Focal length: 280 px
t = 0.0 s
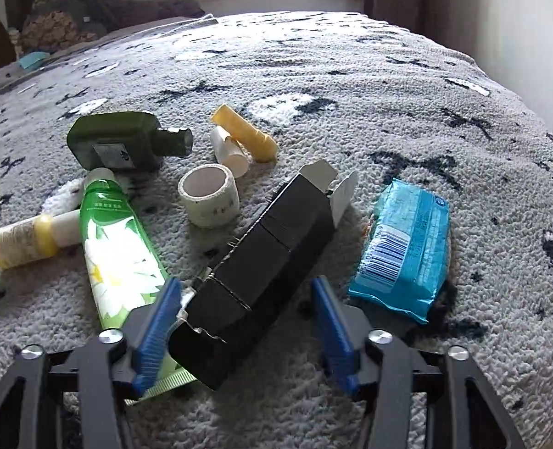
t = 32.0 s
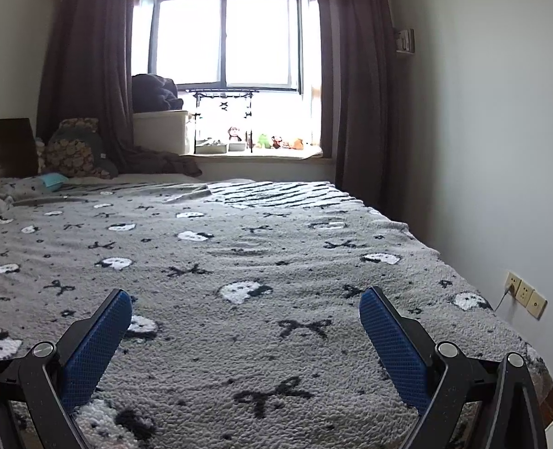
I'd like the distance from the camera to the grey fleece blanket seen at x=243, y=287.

51.6 cm.

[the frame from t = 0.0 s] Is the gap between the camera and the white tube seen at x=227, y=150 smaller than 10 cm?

Nope.

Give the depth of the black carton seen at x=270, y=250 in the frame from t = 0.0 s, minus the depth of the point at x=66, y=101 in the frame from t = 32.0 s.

-132.1 cm.

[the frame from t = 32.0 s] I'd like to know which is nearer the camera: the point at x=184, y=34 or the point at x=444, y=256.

The point at x=444, y=256.

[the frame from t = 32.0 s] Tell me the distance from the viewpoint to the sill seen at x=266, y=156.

184.3 cm.

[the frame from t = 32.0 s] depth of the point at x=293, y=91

239.0 cm.

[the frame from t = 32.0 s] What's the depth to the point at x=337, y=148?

182.1 cm.

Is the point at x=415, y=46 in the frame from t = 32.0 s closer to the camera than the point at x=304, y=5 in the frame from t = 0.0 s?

Nope.

